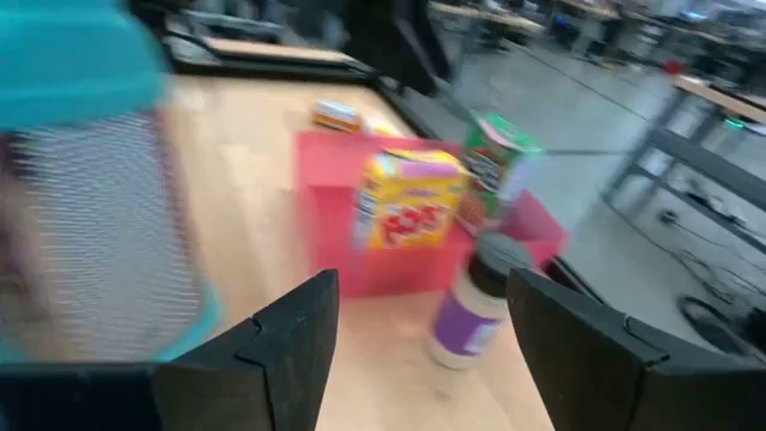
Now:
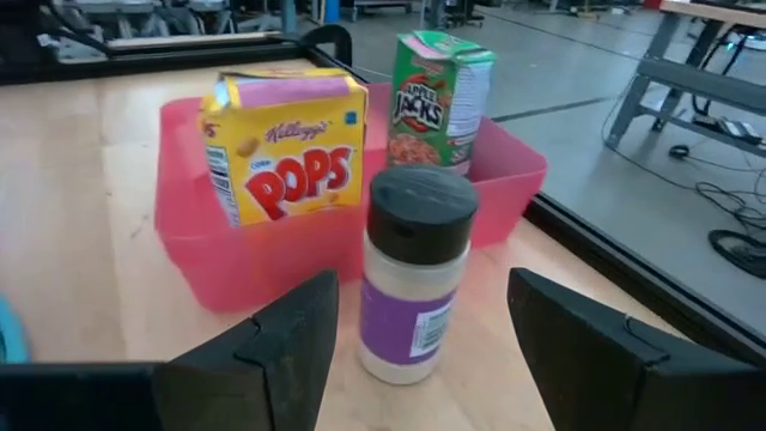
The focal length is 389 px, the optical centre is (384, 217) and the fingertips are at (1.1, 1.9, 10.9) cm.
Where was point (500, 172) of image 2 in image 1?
[532, 236]
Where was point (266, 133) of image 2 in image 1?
[403, 193]
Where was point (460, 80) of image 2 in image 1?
[516, 164]
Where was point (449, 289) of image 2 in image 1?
[502, 314]
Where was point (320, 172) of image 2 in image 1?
[425, 220]
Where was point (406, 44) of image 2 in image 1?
[478, 125]
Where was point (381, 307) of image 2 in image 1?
[458, 315]
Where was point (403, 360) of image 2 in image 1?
[458, 351]
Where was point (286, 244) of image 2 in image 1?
[391, 262]
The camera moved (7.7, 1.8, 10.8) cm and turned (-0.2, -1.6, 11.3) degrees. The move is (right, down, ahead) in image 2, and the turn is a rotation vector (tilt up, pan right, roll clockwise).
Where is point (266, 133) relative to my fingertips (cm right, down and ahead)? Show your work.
In image 1: (403, 193)
Lens distortion: small
Corrected for the turn = (403, 193) rotated by (0.2, 1.6, -11.3) degrees = (409, 187)
Disparity in x = 409 − 266 = 143 px
Pixels from centre = 409 − 384 = 25 px
Depth = (focal length × move right − pixels from centre × move ahead) ÷ disparity = (389 × 7.7 − 25 × 10.8) ÷ 143 = (2995.3 − 270) ÷ 143 = 2725.3 ÷ 143 = 19.1 cm
Right of the camera = (x − centre x) × depth ÷ focal length = (266 − 384) × 19.1 ÷ 389 = -5.8 cm
Down from the camera = (y − centre y) × depth ÷ focal length = (133 − 217) × 19.1 ÷ 389 = -4.1 cm
From the fingertips = (right, down, depth) − fingertips = (-5.8, -4.1, 19.1) − (1.1, 1.9, 10.9) = (-6.9, -6.0, 8.2) cm
Between the fingers? no
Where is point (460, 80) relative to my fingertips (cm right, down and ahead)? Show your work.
In image 1: (516, 164)
Lens distortion: small
Corrected for the turn = (516, 164) rotated by (0.2, 1.6, -11.3) degrees = (515, 136)
Disparity in y = 136 − 80 = 56 px
Pixels from centre = 136 − 217 = -81 px
Depth = (focal length × move down − pixels from centre × move ahead) ÷ disparity = (389 × 1.8 − (-81) × 10.8) ÷ 56 = (700.2 − (-874.8)) ÷ 56 = 1575 ÷ 56 = 28.1 cm
Right of the camera = (x − centre x) × depth ÷ focal length = (460 − 384) × 28.1 ÷ 389 = 5.5 cm
Down from the camera = (y − centre y) × depth ÷ focal length = (80 − 217) × 28.1 ÷ 389 = -9.9 cm
From the fingertips = (right, down, depth) − fingertips = (5.5, -9.9, 28.1) − (1.1, 1.9, 10.9) = (4.4, -11.8, 17.2) cm
Between the fingers? no
